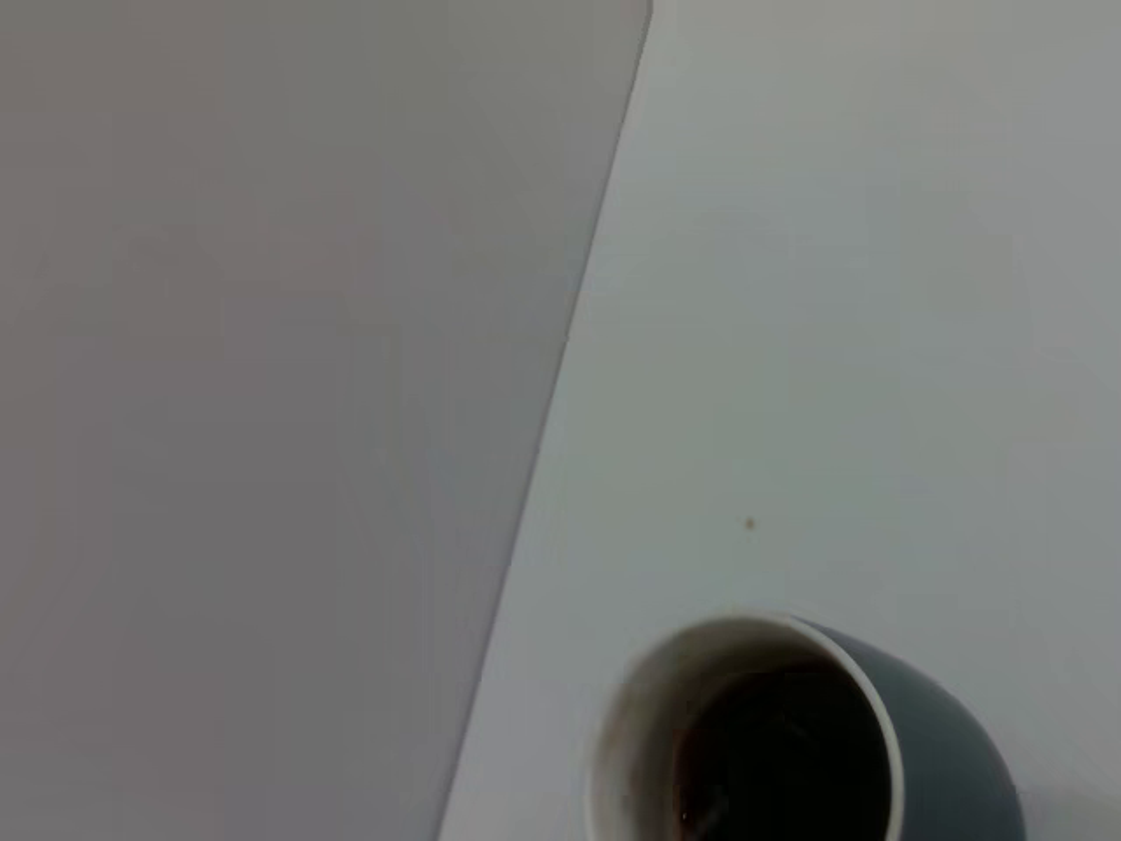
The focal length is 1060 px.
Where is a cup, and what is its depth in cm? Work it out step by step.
Pixel: (761, 726)
Endpoints: (601, 727), (981, 727)
Span in the image = 981 − 601 = 380 px
Physical span ≈ 10.5 cm
Depth = focal length × physical span ÷ span in the image = 1060 × 10.5 ÷ 380 = 29.3 cm
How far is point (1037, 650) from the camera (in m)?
0.299
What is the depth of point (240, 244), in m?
0.337
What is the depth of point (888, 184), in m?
0.395
